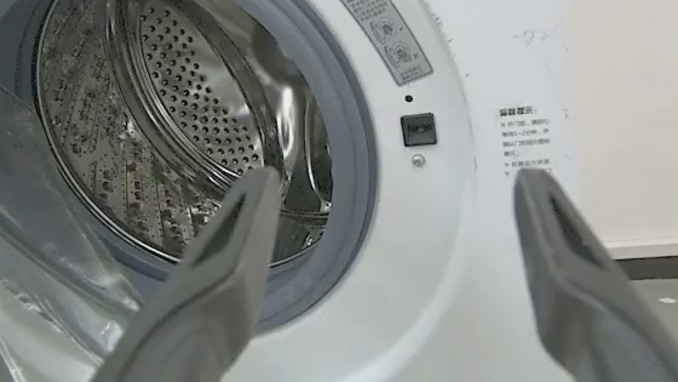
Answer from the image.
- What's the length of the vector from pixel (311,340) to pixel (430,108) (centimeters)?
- 21.8 centimeters
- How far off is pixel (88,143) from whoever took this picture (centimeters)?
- 74.7 centimeters
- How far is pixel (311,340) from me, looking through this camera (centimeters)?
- 48.5 centimeters
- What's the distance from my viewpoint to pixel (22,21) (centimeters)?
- 45.0 centimeters
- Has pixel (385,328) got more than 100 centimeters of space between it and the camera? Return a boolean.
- false
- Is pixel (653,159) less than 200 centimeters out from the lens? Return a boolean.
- true
